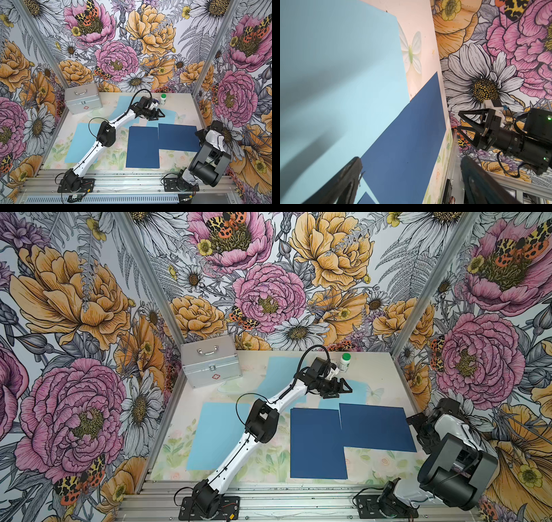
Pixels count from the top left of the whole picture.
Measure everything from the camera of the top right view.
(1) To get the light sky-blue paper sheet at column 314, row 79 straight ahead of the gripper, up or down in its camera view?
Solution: up
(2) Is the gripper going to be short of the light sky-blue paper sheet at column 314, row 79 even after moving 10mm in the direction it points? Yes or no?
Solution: yes
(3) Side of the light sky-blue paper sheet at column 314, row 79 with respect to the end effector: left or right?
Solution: left
